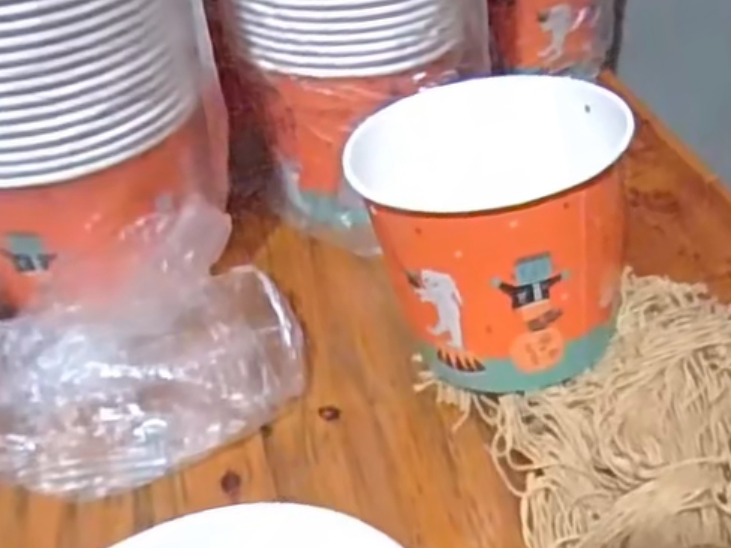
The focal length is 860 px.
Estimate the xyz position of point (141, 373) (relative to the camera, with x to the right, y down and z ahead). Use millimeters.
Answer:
(-124, 55, 519)

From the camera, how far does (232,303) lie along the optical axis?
539mm

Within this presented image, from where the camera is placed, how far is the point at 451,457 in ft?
1.600

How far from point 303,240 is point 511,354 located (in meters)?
0.232

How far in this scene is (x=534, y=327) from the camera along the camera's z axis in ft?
1.523

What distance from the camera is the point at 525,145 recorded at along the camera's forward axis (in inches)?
18.62

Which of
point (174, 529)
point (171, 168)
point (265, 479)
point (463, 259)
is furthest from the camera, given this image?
point (171, 168)

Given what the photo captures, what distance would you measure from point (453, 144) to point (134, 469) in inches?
9.88

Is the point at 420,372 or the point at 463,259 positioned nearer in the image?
the point at 463,259

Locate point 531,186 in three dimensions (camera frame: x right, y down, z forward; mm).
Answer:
(88, -46, 445)

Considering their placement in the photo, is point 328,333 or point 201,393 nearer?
point 201,393

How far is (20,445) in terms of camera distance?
509 mm

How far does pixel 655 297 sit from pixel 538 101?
14.3 centimetres

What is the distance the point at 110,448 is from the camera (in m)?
0.510

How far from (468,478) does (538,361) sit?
75mm

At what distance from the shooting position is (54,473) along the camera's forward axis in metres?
0.504

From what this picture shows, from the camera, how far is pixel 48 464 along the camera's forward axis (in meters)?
0.505

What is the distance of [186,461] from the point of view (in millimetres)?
507

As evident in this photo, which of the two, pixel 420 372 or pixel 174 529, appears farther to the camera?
pixel 420 372

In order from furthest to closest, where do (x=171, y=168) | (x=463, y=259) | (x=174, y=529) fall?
(x=171, y=168)
(x=463, y=259)
(x=174, y=529)

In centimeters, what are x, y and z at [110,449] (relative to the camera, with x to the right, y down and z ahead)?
(-13.7, 9.5, 50.9)

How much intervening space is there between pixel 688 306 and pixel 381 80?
253 mm
